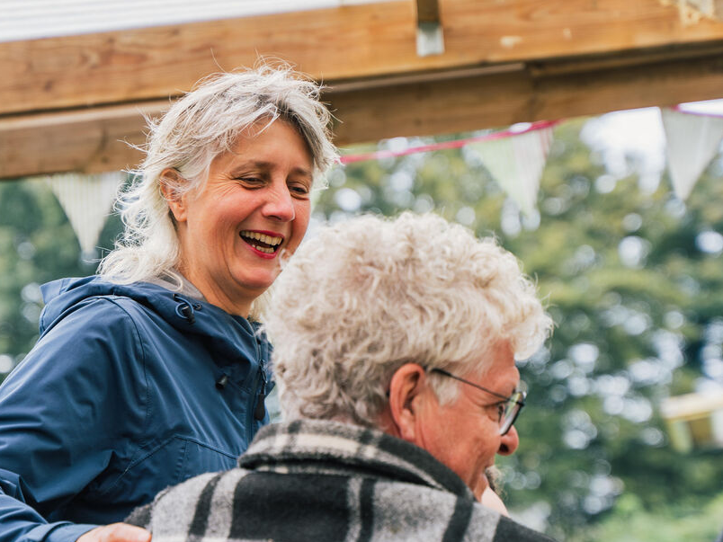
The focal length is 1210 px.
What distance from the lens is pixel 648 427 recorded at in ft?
55.4

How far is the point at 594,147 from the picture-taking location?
17909 mm

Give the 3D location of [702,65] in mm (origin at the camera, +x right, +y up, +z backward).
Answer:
(928, 559, -3367)

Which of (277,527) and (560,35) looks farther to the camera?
(560,35)

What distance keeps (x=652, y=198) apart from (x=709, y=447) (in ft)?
18.3

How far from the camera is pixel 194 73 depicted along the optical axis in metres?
3.27

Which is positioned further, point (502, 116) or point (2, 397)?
point (502, 116)

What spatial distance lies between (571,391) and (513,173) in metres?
13.6

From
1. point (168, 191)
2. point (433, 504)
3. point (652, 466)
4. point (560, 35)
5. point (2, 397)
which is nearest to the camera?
point (433, 504)

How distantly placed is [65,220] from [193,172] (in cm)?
1584

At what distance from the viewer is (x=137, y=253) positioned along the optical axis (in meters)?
1.80

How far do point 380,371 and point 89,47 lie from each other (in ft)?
7.82

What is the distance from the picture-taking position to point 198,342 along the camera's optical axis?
1645mm

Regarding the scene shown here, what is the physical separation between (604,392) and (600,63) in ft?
46.7

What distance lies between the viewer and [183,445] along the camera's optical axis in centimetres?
152

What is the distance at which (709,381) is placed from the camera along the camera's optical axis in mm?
17437

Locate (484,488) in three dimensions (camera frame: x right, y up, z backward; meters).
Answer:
(0.15, -0.26, -1.44)

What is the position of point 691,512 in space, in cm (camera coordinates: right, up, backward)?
(438, -322, -1612)

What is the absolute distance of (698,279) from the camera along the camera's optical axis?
57.7ft

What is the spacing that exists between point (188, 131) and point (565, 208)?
53.0ft

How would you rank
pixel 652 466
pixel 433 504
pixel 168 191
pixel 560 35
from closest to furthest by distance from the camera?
pixel 433 504
pixel 168 191
pixel 560 35
pixel 652 466

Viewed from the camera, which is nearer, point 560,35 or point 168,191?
point 168,191

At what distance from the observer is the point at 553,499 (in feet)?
54.4
